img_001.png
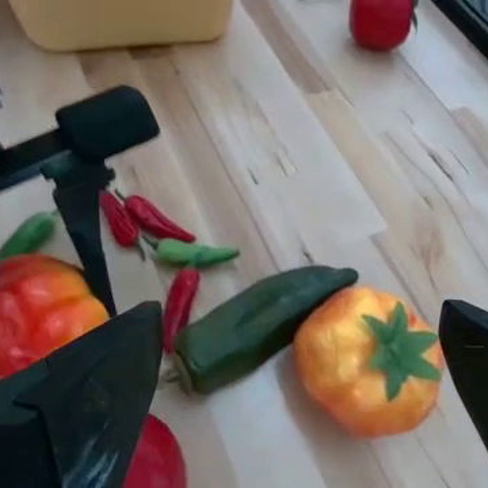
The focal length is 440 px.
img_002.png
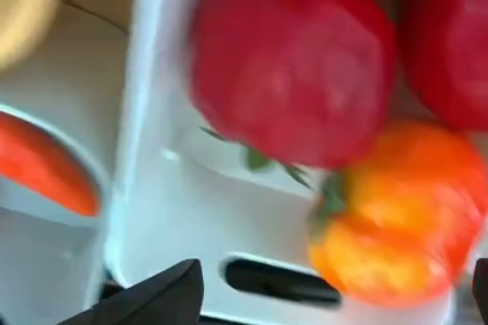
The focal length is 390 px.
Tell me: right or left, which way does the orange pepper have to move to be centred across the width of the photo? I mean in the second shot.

left

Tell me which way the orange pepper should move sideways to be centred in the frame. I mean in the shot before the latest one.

right

